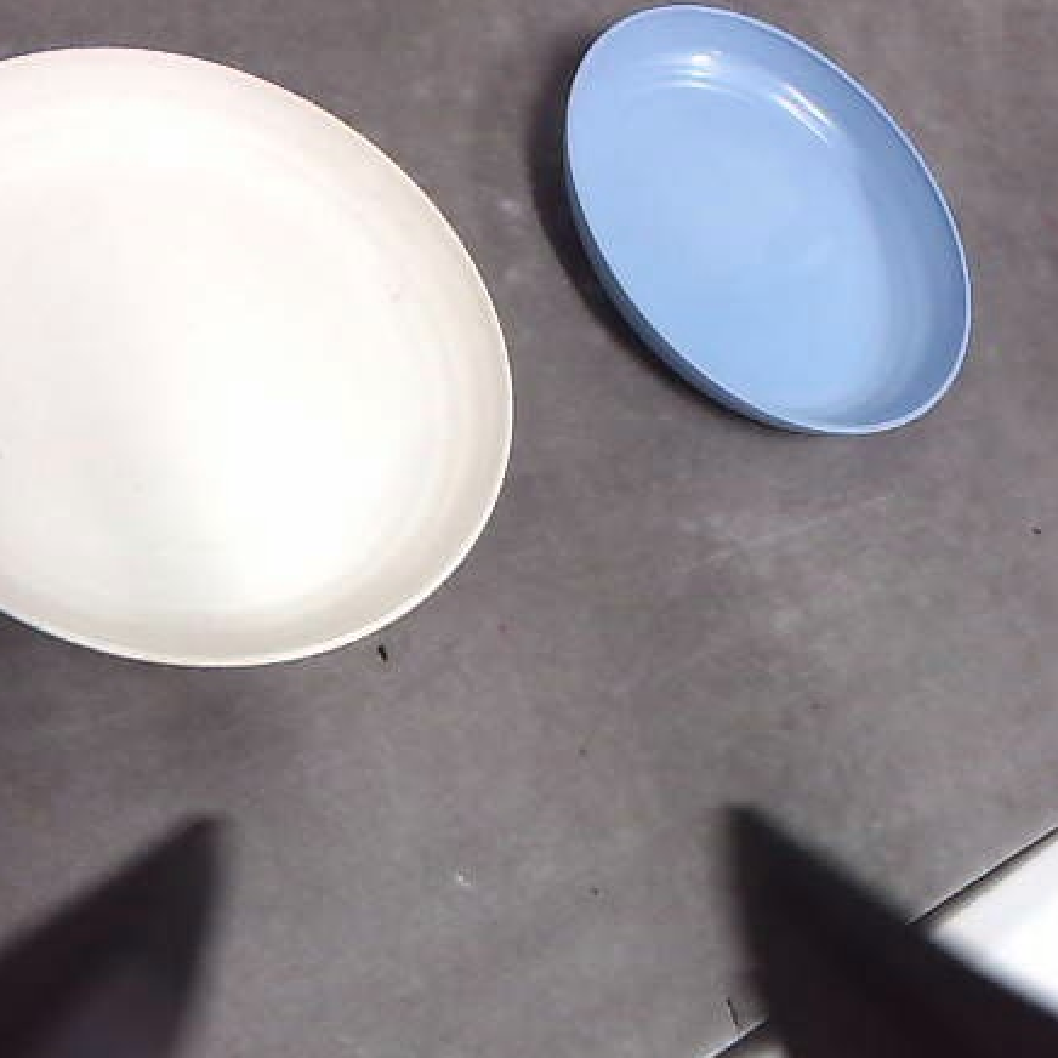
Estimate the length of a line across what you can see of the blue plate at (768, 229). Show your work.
True span ≈ 20.3 cm
Edge pixels: (590, 50), (939, 399)
Apparent span = sqrt((939 - 590)^2 + (399 - 50)^2) = 494 px
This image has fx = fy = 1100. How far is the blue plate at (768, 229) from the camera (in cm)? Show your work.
Depth = focal length * true span / apparent span = 1100 * 20.3 / 494 = 45.2 cm
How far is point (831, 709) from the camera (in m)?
0.412
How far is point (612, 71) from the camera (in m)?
0.454
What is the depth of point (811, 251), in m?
0.490
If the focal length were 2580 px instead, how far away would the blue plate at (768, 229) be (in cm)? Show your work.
Depth = focal length * true span / apparent span = 2580 * 20.3 / 494 = 106.0 cm
